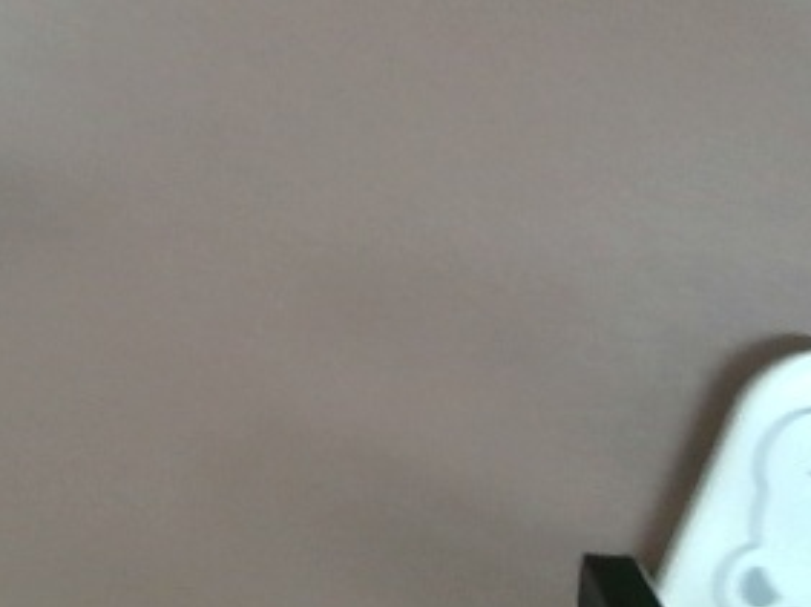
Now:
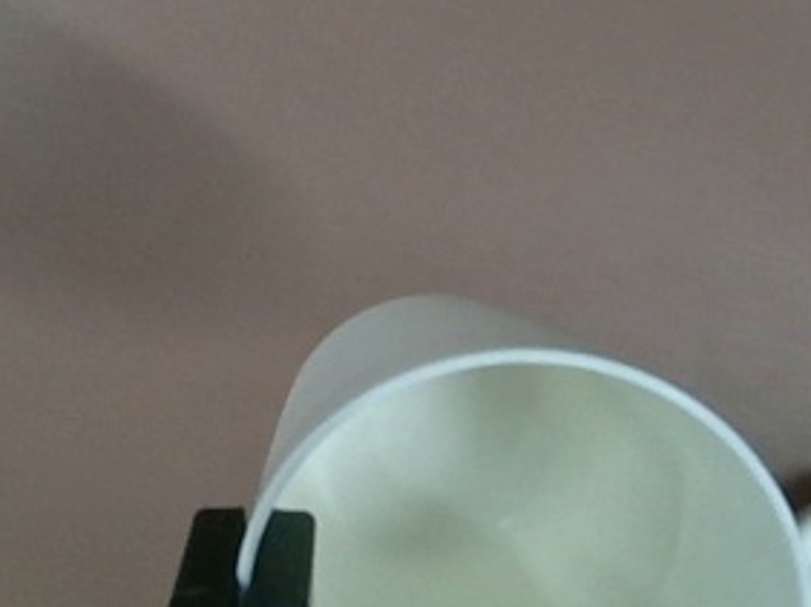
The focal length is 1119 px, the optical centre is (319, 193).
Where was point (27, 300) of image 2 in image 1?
[19, 272]
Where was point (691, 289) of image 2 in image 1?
[625, 187]
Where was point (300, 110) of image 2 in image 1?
[247, 67]
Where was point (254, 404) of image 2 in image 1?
[239, 342]
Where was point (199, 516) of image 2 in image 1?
on the gripper
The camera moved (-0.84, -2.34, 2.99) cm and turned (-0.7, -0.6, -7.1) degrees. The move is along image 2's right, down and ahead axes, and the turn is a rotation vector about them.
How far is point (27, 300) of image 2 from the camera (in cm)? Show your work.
In image 1: (19, 272)
Lens distortion: small
Without the rotation = (19, 272) rotated by (0.7, 0.6, 7.1) degrees = (25, 221)
Parallax in y = 221 - 300 = -79 px
Pixels from centre = 221 - 193 = 28 px
Depth = (focal length * move down - pixels from centre * move ahead) / parallax = (1119 * (-2.34) - 28 * 2.99) / (-79) = (-2618.46 - 83.72) / (-79) = -2702.18 / (-79) = 34.2 cm
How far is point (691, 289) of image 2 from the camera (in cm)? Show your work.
In image 1: (625, 187)
Lens distortion: small
Without the rotation = (625, 187) rotated by (0.7, 0.6, 7.1) degrees = (637, 212)
Parallax in y = 212 - 289 = -77 px
Pixels from centre = 212 - 193 = 19 px
Depth = (focal length * move down - pixels from centre * move ahead) / parallax = (1119 * (-2.34) - 19 * 2.99) / (-77) = (-2618.46 - 56.81) / (-77) = -2675.27 / (-77) = 34.7 cm
